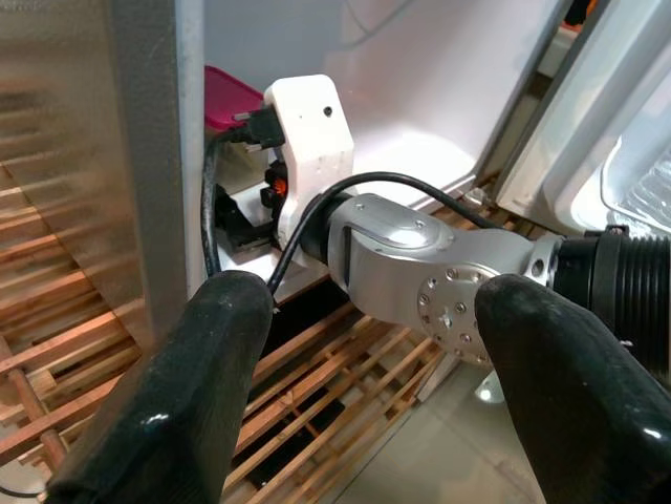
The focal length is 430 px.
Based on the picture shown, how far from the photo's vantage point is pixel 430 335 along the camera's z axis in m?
0.211

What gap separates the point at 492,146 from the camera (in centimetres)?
46.6

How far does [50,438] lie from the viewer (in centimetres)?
24.8

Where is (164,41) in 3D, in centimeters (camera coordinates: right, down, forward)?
(-5.9, -7.0, 14.3)

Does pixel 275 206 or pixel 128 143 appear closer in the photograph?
pixel 128 143

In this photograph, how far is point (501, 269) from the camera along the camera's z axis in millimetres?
183

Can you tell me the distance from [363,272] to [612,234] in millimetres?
113

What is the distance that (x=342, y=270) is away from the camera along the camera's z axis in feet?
0.782

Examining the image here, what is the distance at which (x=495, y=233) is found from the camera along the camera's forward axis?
0.671ft

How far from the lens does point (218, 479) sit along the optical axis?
73 millimetres

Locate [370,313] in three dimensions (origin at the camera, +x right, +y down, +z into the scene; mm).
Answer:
(17, 34, 232)

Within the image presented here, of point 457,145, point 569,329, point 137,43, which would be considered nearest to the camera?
point 569,329

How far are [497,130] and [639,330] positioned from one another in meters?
0.326

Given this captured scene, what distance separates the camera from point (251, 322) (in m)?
0.085

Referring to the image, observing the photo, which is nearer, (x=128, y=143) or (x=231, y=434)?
(x=231, y=434)

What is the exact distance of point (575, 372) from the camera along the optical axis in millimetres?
67

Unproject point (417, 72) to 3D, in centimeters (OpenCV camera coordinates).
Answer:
(8.6, -19.4, 46.5)

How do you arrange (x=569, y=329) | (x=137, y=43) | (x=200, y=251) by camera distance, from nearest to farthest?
(x=569, y=329) → (x=137, y=43) → (x=200, y=251)

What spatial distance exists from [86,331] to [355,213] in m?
0.202

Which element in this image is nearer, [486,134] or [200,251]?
[200,251]

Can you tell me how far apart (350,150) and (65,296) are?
0.233 meters

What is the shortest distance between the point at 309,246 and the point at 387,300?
0.060 metres

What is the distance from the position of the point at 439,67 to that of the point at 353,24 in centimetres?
10.1
